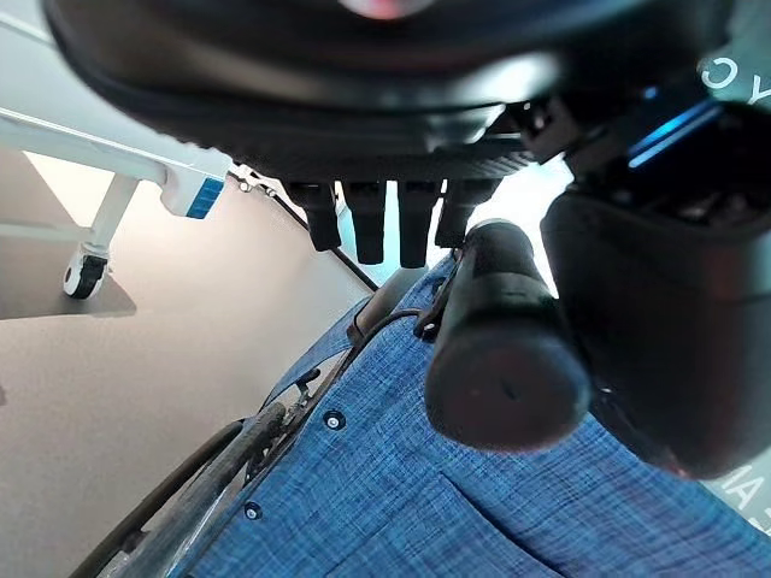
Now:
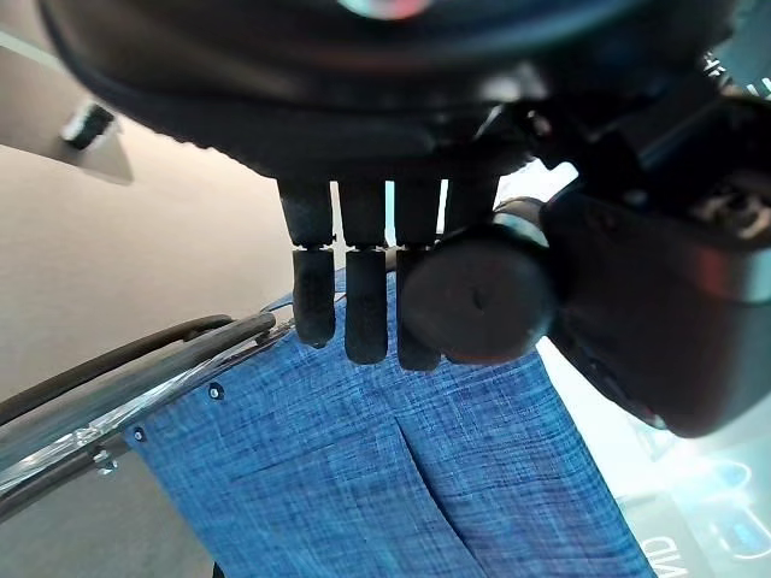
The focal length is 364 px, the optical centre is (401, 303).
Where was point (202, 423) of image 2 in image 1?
[251, 547]
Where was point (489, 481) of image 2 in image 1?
[559, 500]
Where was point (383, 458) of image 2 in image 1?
[445, 517]
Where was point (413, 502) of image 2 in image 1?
[492, 551]
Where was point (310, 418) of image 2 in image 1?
[356, 504]
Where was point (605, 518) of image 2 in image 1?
[686, 494]
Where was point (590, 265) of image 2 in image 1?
on the gripper
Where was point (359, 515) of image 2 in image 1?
out of view
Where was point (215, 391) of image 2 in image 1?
[251, 512]
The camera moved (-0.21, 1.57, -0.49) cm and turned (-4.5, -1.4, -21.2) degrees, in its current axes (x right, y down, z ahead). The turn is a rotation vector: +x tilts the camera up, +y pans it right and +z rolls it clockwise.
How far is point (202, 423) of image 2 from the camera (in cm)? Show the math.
Match in image 1: (251, 547)
Lens distortion: small
Corrected for the turn = (251, 547) rotated by (4.5, 1.4, 21.2) degrees = (198, 442)
Parallax in y = 442 - 423 = 19 px
Pixels from centre = 442 - 303 = 139 px
Depth = (focal length · move down - pixels from centre · move ahead) / parallax = (364 · 1.57 - 139 · (-0.49)) / 19 = (571.48 - (-68.11)) / 19 = 639.59 / 19 = 33.7 cm
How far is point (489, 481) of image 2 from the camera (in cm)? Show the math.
Match in image 1: (559, 500)
Lens distortion: small
Corrected for the turn = (559, 500) rotated by (4.5, 1.4, 21.2) degrees = (488, 509)
Parallax in y = 509 - 481 = 28 px
Pixels from centre = 509 - 303 = 206 px
Depth = (focal length · move down - pixels from centre · move ahead) / parallax = (364 · 1.57 - 206 · (-0.49)) / 28 = (571.48 - (-100.94)) / 28 = 672.42 / 28 = 24.0 cm
